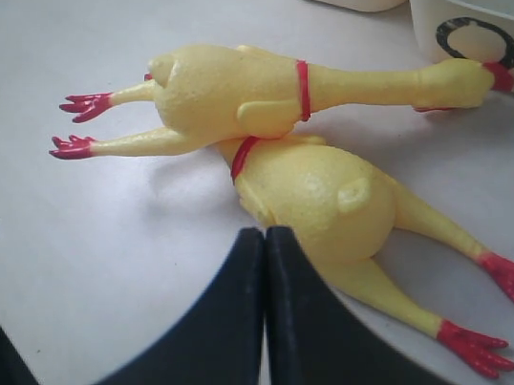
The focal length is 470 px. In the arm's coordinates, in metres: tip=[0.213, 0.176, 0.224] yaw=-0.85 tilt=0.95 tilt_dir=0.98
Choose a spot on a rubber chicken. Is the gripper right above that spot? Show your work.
Rubber chicken: at (306, 184)
Going straight down, the gripper lands at: (376, 363)
Gap right in the picture ≈ -0.026 m
Gap up in the picture ≈ 0.101 m
Picture right, in the arm's axes = (cos(yaw), sin(yaw)) = (cos(-0.85), sin(-0.85)) = (0.660, -0.751)
Picture up, in the arm's axes = (-sin(yaw), cos(yaw)) = (0.751, 0.660)
Move = gap right × picture right + gap up × picture up = -0.026 × (0.660, -0.751) + 0.101 × (0.751, 0.660) = (0.059, 0.086) m
Goal = tip + move = (0.213, 0.176) + (0.059, 0.086) = (0.272, 0.262) m
Length of the move = √(0.059² + 0.086²) = 0.104 m
Lined up (within 0.02 m)? 0.104 ≥ 0.02, so no
